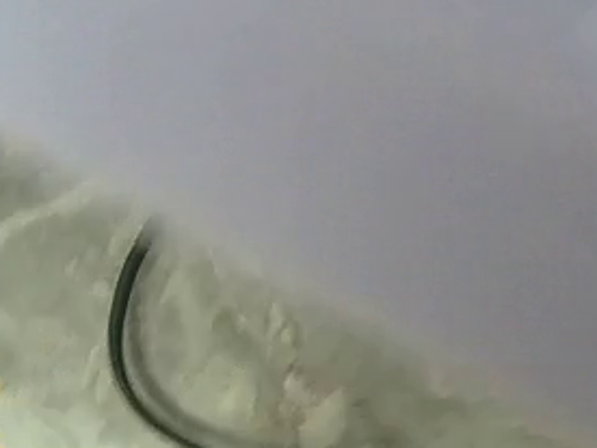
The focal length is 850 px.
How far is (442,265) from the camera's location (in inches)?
4.33

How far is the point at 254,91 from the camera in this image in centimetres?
11.1

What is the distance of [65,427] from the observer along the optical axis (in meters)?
0.119

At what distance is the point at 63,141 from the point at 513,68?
57 mm

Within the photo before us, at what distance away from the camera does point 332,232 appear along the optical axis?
112mm

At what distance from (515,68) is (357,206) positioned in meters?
0.027

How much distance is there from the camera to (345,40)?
109mm

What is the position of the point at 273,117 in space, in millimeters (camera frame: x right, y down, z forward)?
(-3, -13, 111)

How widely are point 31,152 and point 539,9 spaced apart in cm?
6.6

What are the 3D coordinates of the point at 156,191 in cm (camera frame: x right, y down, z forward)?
(-1.7, -0.4, 11.4)

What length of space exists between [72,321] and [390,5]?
5.8 centimetres

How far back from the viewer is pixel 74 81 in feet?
0.375

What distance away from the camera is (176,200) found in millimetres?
114

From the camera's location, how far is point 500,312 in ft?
0.359

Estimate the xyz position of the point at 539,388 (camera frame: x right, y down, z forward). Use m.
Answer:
(0.032, 0.022, 0.110)

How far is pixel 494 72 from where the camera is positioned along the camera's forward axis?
107mm
